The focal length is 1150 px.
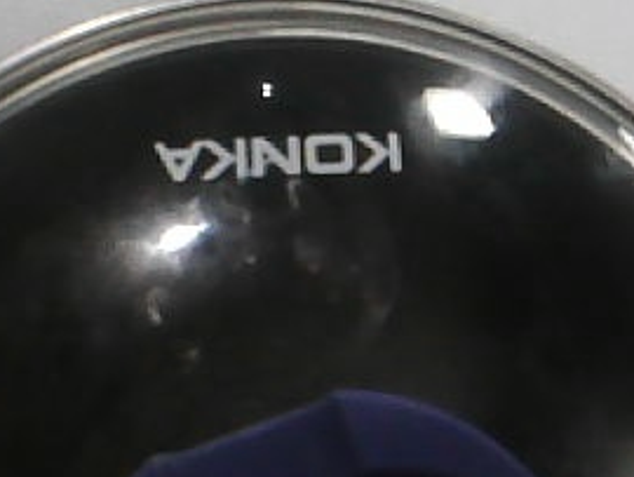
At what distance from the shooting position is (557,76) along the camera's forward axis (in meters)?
0.171

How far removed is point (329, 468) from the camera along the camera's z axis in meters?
0.125

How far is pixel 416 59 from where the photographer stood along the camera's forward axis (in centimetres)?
16.5

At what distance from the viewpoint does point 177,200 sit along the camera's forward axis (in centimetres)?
16.0

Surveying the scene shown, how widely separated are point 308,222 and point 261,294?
1.2 centimetres

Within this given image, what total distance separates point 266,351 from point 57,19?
5.27 inches

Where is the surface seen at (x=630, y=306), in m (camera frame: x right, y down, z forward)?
(0.045, 0.010, 0.164)

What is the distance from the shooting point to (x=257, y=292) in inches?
6.29

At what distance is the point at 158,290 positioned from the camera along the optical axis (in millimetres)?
159

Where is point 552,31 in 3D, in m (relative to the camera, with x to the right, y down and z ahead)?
(0.055, -0.049, 0.272)

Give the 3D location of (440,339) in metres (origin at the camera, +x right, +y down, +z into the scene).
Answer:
(0.017, 0.014, 0.162)

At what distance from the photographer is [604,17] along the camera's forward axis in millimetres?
273

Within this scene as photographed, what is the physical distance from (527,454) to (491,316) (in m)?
0.020

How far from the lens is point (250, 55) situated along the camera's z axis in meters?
0.164

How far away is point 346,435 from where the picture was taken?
0.410 ft

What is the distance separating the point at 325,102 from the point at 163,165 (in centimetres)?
2.5

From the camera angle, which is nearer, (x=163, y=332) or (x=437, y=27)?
(x=163, y=332)

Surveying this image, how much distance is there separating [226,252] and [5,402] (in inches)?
1.42

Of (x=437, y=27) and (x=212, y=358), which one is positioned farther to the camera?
(x=437, y=27)

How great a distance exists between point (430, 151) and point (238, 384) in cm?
4.3
